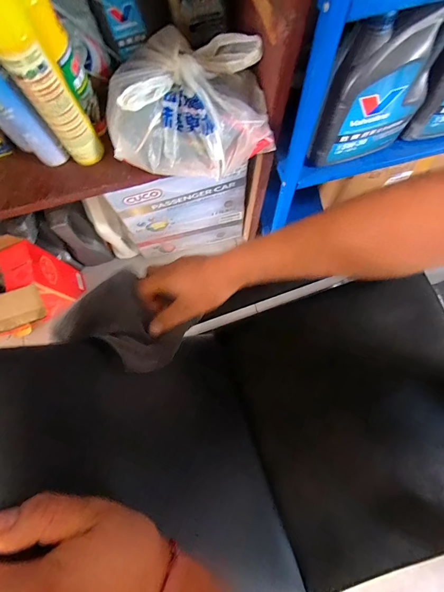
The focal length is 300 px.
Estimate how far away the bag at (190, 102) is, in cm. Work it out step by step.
Edge pixels: (106, 104), (266, 104)
True span ~ 29.9 cm
Span in pixels = 266 - 106 = 160 px
Distance = focal length * true span / span in pixels = 300 * 29.9 / 160 = 56.1 cm
